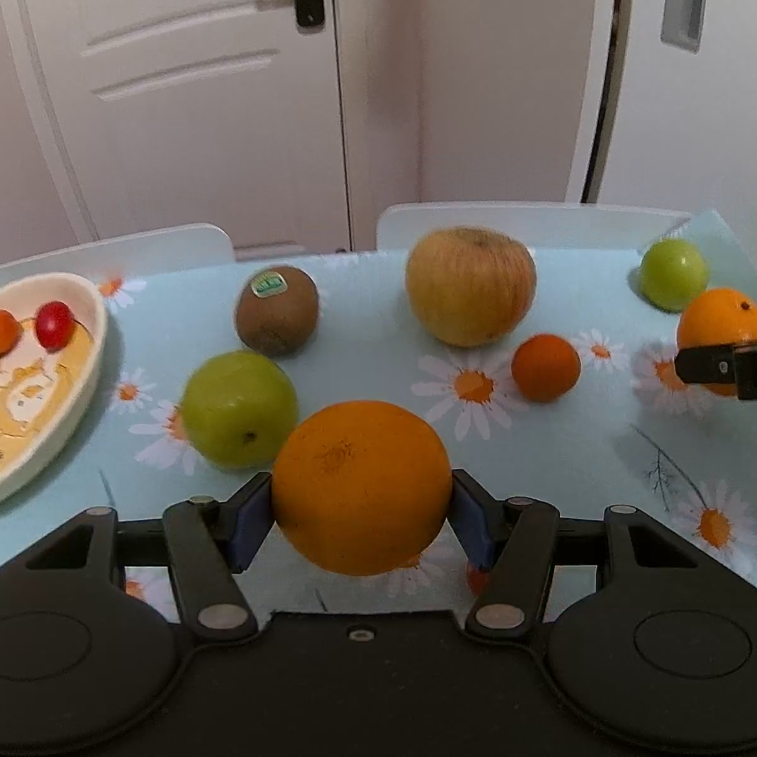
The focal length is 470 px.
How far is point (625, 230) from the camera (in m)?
0.324
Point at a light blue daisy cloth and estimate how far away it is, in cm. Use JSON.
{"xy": [737, 508], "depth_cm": 18.8}
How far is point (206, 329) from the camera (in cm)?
29.2
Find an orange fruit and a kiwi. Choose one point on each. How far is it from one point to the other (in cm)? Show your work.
Orange fruit: pixel (362, 477), depth ≈ 12.4 cm
Kiwi: pixel (279, 301), depth ≈ 25.4 cm
Offset in the image plane ≈ 8.2 cm
Depth offset = 25.4 - 12.4 = 13.0 cm
Distance = sqrt(offset in the image plane^2 + depth offset^2) = sqrt(8.2^2 + 13.0^2) = 15.4 cm
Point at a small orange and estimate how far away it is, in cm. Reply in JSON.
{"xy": [544, 363], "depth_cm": 22.6}
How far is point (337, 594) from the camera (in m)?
0.182
